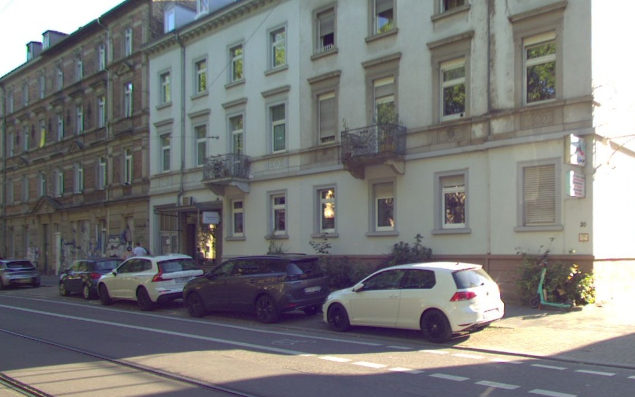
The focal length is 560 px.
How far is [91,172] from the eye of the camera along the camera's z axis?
1457 inches

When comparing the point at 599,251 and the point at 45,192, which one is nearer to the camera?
the point at 599,251

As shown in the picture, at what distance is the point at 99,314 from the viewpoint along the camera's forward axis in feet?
53.2

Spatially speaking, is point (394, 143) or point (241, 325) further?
point (394, 143)

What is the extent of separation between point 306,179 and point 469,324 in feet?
44.4

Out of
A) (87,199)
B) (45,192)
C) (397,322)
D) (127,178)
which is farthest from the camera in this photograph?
(45,192)

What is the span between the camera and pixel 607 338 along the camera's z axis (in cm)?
937

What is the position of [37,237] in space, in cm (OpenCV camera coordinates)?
(-1990, 284, 4294)

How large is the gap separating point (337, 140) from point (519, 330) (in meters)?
12.2

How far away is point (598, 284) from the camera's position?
46.1ft

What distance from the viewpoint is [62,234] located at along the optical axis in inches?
1574

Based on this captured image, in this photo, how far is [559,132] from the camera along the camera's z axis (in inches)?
585

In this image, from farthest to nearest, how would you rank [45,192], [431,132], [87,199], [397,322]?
[45,192]
[87,199]
[431,132]
[397,322]

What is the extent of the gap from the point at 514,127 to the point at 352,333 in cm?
820

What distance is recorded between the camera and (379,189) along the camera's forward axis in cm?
2010

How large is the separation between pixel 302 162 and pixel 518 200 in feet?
31.9

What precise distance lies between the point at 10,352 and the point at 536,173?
43.1ft

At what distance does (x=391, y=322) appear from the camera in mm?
11016

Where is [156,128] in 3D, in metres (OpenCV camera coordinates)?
(-8.40, -3.54, 31.32)

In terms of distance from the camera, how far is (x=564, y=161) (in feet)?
48.7

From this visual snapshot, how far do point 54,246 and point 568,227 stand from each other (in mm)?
36780

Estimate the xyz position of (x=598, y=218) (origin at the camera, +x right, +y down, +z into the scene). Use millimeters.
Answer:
(7634, 486, 14396)

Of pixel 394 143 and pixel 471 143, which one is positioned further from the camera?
pixel 394 143
